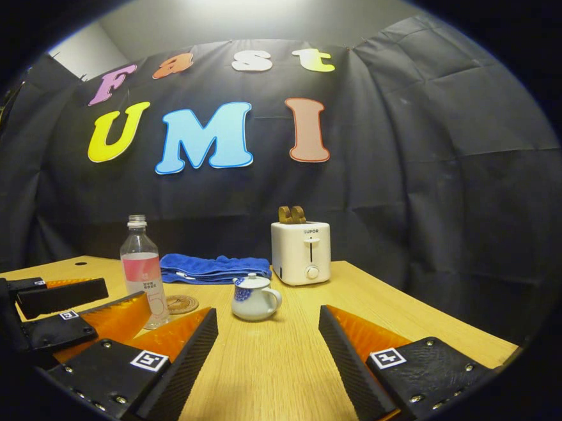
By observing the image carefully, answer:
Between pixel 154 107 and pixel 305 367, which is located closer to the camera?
pixel 305 367

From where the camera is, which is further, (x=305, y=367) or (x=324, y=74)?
(x=324, y=74)

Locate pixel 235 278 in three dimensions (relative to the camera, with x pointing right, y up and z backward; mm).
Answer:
(-114, -195, -482)

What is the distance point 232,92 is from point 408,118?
0.691 m

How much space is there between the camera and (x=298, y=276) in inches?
17.82

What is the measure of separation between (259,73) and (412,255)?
103.0 centimetres

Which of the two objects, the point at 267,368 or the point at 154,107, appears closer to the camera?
the point at 267,368

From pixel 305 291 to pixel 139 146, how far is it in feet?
2.610

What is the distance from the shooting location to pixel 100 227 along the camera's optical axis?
0.574m

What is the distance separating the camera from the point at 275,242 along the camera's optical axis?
1.840 feet

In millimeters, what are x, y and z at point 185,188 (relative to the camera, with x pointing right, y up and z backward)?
(-324, 91, -636)

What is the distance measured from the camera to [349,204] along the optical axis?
0.720m

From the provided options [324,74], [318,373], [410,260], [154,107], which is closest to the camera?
[318,373]

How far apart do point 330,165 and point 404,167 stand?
0.912ft

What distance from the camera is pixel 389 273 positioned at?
2.056 ft

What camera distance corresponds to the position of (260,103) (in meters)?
0.698

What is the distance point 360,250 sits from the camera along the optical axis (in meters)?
0.689

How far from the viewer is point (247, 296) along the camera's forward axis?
298mm

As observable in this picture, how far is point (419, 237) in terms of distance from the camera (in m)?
0.547

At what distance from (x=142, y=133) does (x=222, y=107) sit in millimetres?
337

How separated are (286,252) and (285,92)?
2.350ft

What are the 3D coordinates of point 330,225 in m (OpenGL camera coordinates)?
(0.177, -0.061, -0.711)

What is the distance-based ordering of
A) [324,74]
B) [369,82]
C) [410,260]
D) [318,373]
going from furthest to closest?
[324,74], [369,82], [410,260], [318,373]
